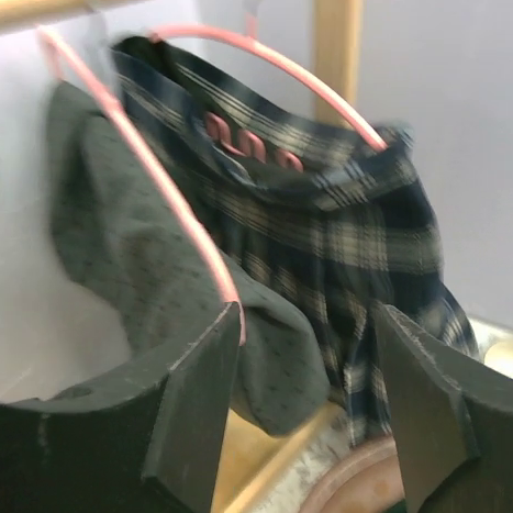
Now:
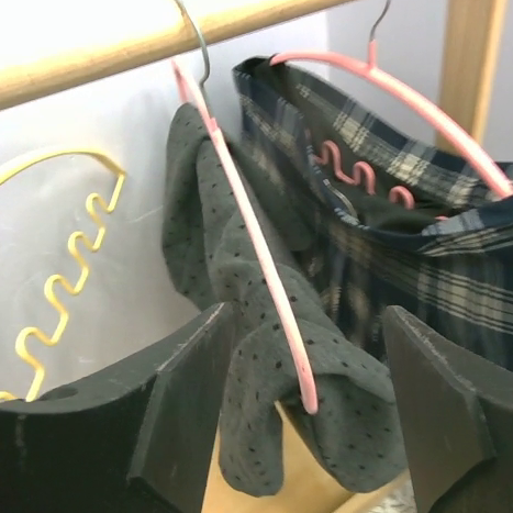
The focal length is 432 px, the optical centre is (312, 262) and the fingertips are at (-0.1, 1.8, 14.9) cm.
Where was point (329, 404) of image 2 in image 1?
[253, 340]
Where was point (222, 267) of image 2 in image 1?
[128, 234]
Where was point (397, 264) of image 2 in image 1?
[291, 226]
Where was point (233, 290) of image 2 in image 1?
[141, 257]
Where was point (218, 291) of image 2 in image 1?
[124, 265]
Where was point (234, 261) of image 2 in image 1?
[142, 226]
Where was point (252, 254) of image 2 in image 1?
[164, 216]
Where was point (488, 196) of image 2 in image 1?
[365, 155]
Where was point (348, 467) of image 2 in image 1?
[272, 409]
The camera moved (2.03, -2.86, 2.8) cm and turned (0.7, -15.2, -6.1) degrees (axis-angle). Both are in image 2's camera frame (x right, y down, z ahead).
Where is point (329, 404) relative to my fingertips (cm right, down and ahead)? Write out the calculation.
Match in image 1: (253, 340)
Lens distortion: small
Without the rotation = (253, 340) rotated by (-0.7, 15.2, 6.1) degrees = (360, 345)
Shift in y = 345 − 404 = -59 px
Pixels from centre = 345 − 262 = 83 px
Depth = (focal length × move down − pixels from centre × move ahead) / shift = (432 × (-2.86) − 83 × 2.8) / (-59) = (-1235.52 − 232.4) / (-59) = -1467.92 / (-59) = 24.9 cm
Right of the camera = (x − centre x) × depth / focal length = (329 − 312) × 24.9 / 432 = 1.0 cm
Down from the camera = (y − centre y) × depth / focal length = (404 − 262) × 24.9 / 432 = 8.2 cm
Offset = (right, down, depth) − fingertips = (1.0, 8.2, 24.9) − (-0.1, 1.8, 14.9) = (1.1, 6.4, 10.0) cm
Between the fingers? no
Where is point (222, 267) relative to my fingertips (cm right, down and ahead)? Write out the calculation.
Match in image 1: (128, 234)
Lens distortion: small
Without the rotation = (128, 234) rotated by (-0.7, 15.2, 6.1) degrees = (256, 229)
Shift in y = 229 − 267 = -38 px
Pixels from centre = 229 − 262 = -33 px
Depth = (focal length × move down − pixels from centre × move ahead) / shift = (432 × (-2.86) − (-33) × 2.8) / (-38) = (-1235.52 − (-92.4)) / (-38) = -1143.12 / (-38) = 30.1 cm
Right of the camera = (x − centre x) × depth / focal length = (222 − 312) × 30.1 / 432 = -6.3 cm
Down from the camera = (y − centre y) × depth / focal length = (267 − 262) × 30.1 / 432 = 0.3 cm
Offset = (right, down, depth) − fingertips = (-6.3, 0.3, 30.1) − (-0.1, 1.8, 14.9) = (-6.2, -1.5, 15.2) cm
Between the fingers? no
